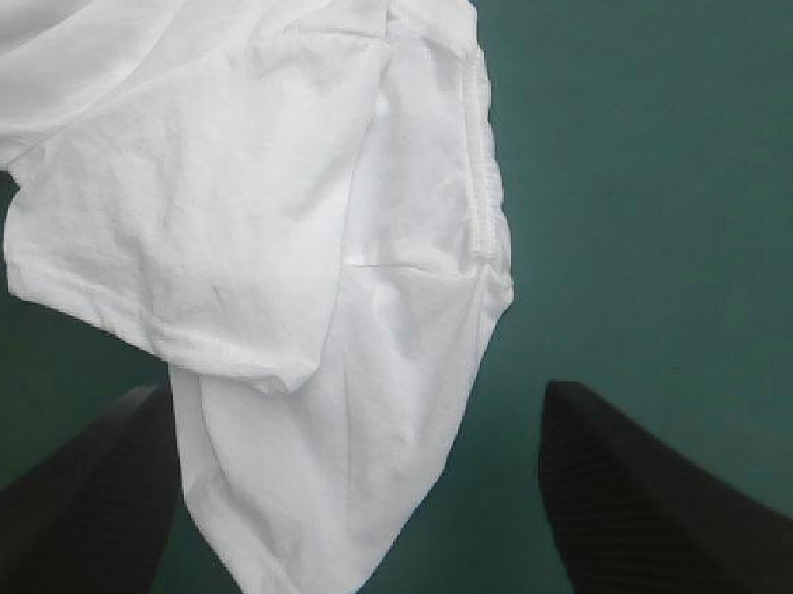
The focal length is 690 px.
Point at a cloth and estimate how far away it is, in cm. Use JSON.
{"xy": [242, 136], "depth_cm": 35.5}
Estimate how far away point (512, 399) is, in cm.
31.6
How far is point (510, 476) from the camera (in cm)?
30.9
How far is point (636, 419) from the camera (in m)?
0.31
